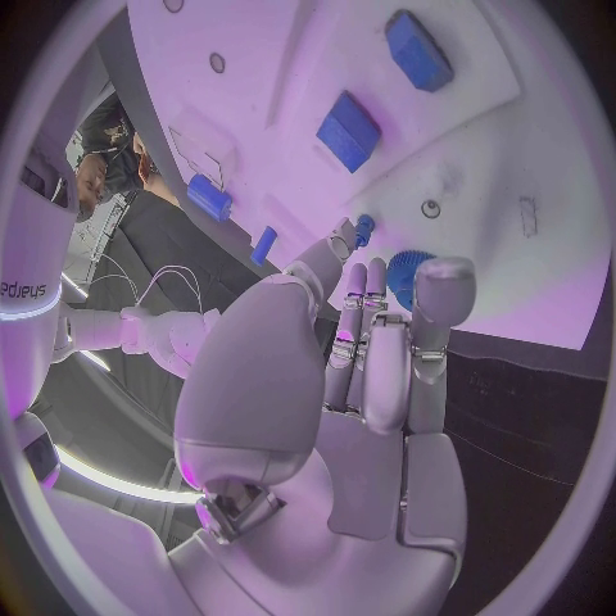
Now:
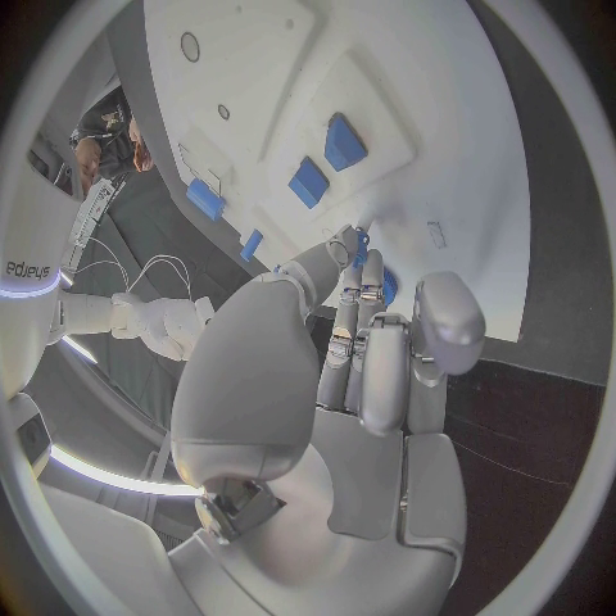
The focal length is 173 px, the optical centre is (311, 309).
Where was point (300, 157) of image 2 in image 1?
[334, 95]
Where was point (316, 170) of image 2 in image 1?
[360, 111]
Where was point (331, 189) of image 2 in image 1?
[385, 141]
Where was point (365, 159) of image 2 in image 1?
[448, 86]
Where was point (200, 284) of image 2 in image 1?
[214, 294]
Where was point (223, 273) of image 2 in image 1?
[238, 281]
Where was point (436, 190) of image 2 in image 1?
[539, 150]
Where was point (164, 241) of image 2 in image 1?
[177, 252]
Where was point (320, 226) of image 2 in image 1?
[356, 210]
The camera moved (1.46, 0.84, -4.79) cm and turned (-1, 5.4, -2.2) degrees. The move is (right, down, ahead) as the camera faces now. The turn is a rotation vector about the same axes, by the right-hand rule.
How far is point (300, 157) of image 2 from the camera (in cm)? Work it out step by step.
In image 1: (334, 95)
Lens distortion: too large to triangulate
Depth by eye ≈ 10.2 cm
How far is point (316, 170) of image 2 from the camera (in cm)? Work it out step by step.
In image 1: (360, 111)
Lens distortion: too large to triangulate
Depth by eye ≈ 10.1 cm
